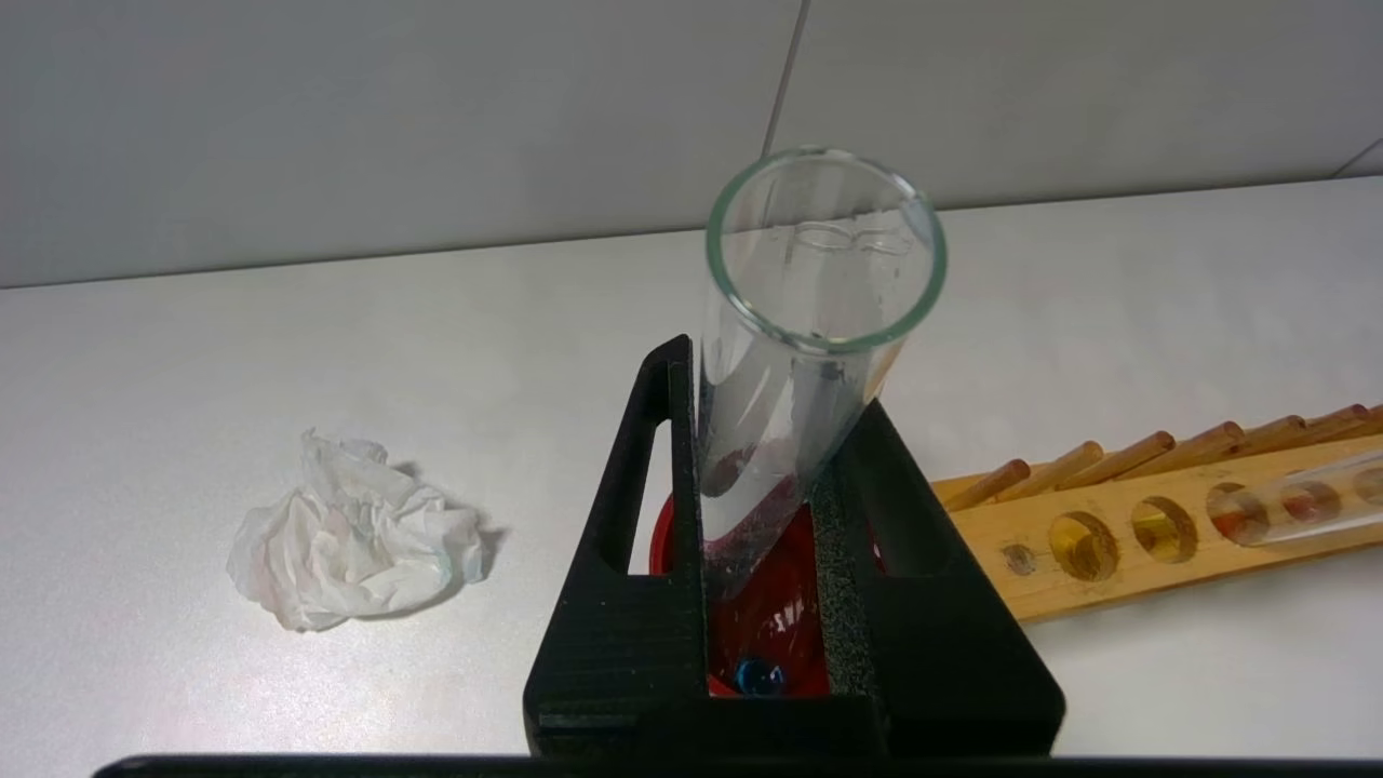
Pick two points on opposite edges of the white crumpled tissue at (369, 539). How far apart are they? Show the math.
True size ≈ 7.2 cm
Edges: (309, 631), (411, 477)
Apparent size = sqrt((411 - 309)^2 + (631 - 477)^2) = 185 px
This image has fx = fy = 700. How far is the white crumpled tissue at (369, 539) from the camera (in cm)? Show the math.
Distance = focal length * true size / apparent size = 700 * 7.2 / 185 = 27.2 cm
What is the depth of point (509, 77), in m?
0.270
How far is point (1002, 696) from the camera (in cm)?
6.6
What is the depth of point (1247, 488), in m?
0.232
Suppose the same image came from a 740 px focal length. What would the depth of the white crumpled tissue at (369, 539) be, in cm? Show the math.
Distance = focal length * true size / apparent size = 740 * 7.2 / 185 = 28.8 cm
